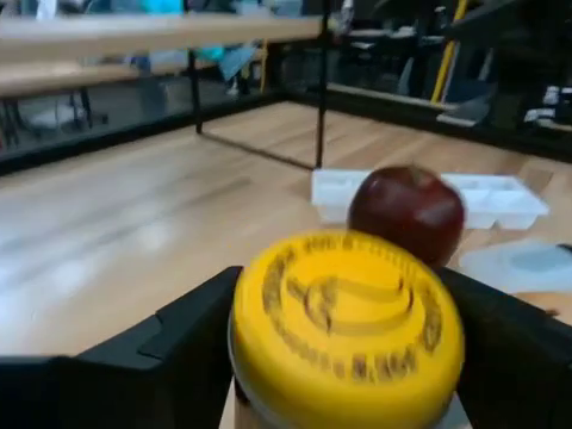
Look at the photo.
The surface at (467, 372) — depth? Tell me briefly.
Close to 82 millimetres.
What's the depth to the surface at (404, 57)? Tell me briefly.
I'd say 1844 millimetres.
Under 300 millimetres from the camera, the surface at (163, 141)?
no
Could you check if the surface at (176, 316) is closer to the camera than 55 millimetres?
no
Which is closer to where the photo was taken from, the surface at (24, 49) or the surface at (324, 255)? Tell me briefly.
The surface at (324, 255) is nearer.
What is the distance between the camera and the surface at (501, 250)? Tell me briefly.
The camera is 280 millimetres from the surface at (501, 250).
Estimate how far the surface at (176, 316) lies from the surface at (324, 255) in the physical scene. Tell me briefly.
I'd say 35 millimetres.
